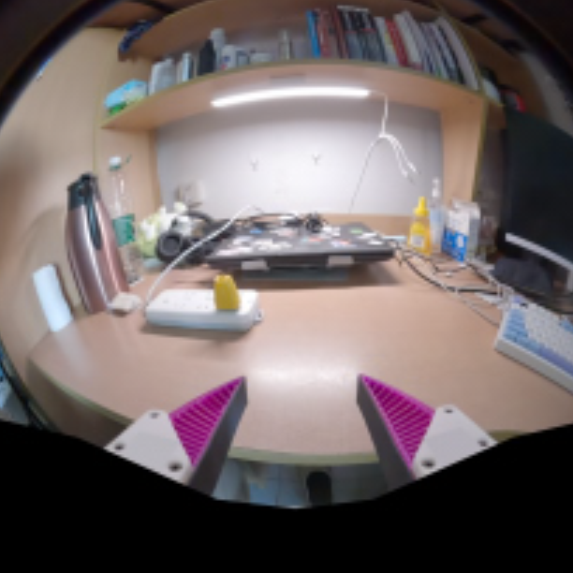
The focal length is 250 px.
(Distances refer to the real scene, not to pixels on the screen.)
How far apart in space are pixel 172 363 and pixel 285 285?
0.814ft

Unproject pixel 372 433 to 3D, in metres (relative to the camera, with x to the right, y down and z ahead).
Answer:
(0.045, 0.080, 0.109)

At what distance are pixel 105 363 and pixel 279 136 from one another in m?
0.82

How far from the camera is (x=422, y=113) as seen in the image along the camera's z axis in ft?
2.05

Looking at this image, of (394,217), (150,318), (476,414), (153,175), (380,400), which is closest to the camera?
(380,400)

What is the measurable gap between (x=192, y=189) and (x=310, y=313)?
0.72 metres

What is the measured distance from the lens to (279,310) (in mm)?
374

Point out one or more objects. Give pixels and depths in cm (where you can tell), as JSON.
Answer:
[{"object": "monitor", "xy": [551, 198]}, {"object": "dark thermos", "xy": [91, 245], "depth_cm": 35.5}, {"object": "wooden desk", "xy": [332, 360], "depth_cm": 26.6}, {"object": "yellow charger plug", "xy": [226, 293], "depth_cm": 30.9}, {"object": "bookshelf", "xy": [304, 51]}, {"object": "white power strip", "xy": [200, 310], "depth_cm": 32.9}]

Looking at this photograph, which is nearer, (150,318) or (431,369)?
(431,369)

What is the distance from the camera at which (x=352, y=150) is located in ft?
2.41

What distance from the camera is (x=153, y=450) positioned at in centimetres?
6.6

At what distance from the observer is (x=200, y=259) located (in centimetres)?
56.5

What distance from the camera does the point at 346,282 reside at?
0.45 m

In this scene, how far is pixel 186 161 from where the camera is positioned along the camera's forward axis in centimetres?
78.6

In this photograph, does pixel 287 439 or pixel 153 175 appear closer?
pixel 287 439

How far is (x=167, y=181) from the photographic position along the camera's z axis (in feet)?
2.70

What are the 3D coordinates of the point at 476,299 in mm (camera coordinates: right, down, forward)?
(348, 24, 352)

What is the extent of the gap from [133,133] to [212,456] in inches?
33.57
